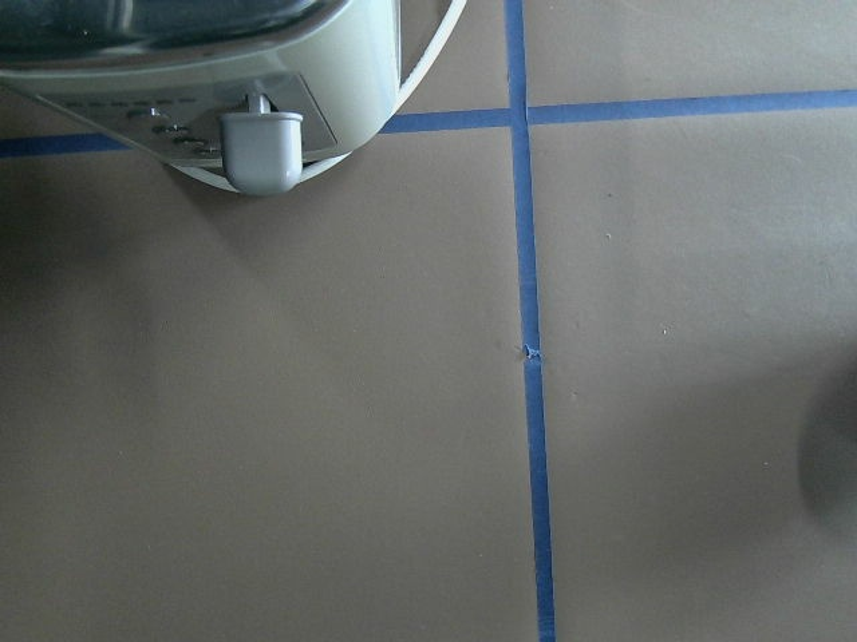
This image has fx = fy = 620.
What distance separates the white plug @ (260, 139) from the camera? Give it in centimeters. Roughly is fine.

21 cm

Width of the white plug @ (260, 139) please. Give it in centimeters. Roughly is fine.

3 cm

